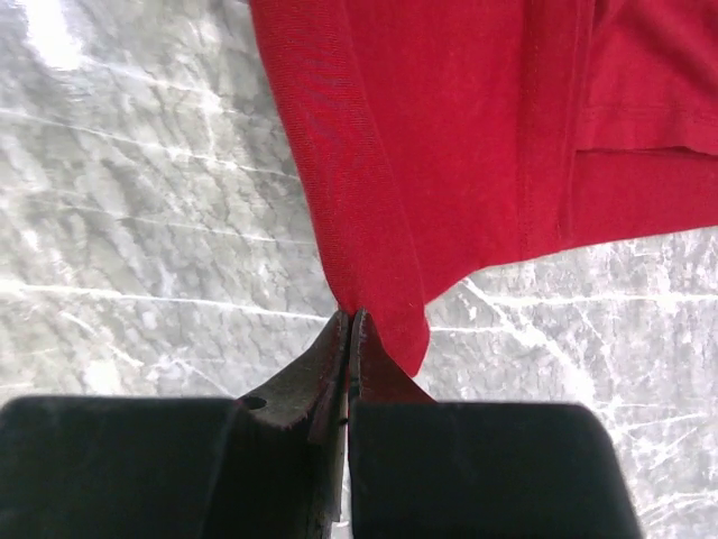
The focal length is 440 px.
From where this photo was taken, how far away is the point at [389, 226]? 22 centimeters
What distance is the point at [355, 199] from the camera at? 21 centimeters
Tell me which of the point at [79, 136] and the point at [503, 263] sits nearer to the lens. the point at [79, 136]
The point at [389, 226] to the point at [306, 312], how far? 7 centimeters
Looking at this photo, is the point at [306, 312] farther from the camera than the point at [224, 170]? yes
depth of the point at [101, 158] 20 centimeters
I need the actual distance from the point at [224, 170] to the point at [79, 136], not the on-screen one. 6 centimeters
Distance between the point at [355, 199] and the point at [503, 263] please 11 centimeters
